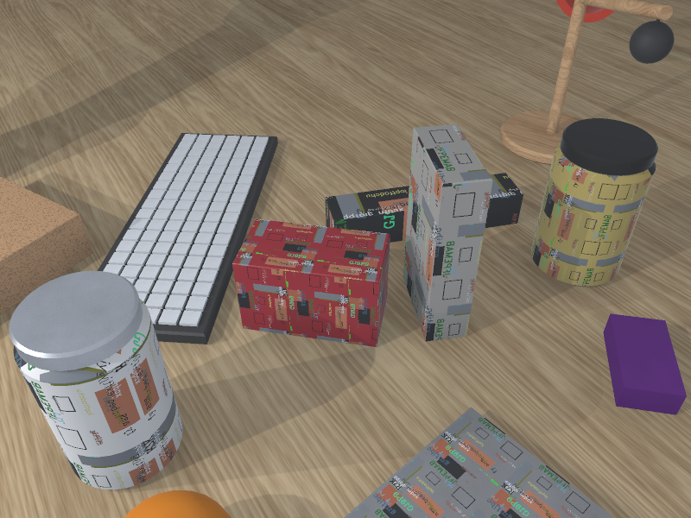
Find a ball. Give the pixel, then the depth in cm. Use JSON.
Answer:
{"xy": [651, 42], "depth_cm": 59.1}

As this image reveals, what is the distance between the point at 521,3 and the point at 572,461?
1.066 metres

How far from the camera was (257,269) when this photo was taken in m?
0.511

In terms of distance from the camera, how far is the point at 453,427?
461mm

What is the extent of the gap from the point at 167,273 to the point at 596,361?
1.312ft

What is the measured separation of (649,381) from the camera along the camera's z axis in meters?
0.482

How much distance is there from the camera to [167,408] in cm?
43.2

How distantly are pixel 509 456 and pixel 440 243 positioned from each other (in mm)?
163

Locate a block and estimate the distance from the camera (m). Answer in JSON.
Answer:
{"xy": [643, 364], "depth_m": 0.495}

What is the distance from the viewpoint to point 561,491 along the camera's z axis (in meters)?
0.421

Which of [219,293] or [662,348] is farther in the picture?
[219,293]

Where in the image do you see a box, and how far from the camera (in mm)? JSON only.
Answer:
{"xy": [313, 281], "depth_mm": 507}

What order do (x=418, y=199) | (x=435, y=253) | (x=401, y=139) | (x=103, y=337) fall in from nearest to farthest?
(x=103, y=337) → (x=435, y=253) → (x=418, y=199) → (x=401, y=139)

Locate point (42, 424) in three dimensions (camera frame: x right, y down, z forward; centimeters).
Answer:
(-23.8, 13.0, 48.5)

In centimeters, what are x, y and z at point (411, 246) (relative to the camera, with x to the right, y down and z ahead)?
(6.0, -1.1, 56.2)

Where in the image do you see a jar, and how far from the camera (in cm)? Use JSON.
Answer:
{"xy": [98, 376], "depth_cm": 36.4}

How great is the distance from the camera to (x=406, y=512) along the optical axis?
1.346 ft

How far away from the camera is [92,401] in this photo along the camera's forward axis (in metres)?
0.374

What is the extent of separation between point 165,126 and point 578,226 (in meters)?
0.576

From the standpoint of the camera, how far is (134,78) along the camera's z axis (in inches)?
38.89

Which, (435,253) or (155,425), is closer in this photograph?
(155,425)
